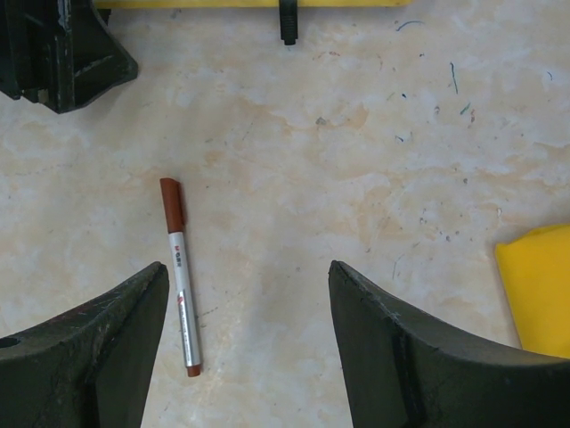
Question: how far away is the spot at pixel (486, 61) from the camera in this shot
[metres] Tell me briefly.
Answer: The depth of the spot at pixel (486, 61) is 0.294 metres.

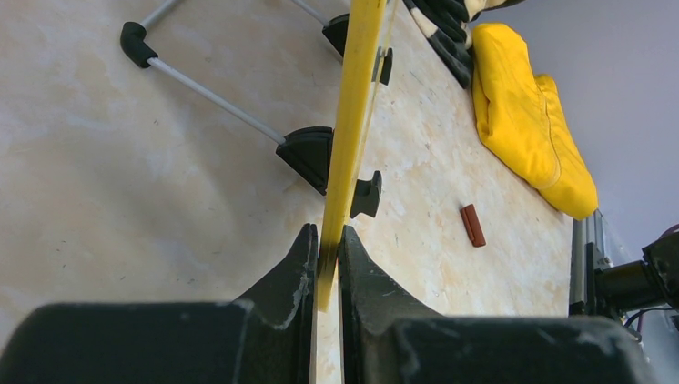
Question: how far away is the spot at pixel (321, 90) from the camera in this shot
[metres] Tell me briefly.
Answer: The depth of the spot at pixel (321, 90) is 0.305 metres.

